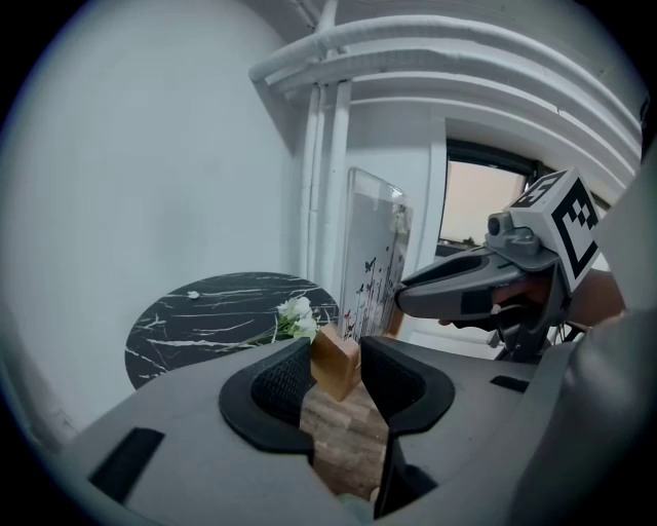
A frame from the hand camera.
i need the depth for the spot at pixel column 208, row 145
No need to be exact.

roughly 0.55 meters

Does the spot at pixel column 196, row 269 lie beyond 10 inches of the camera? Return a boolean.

true

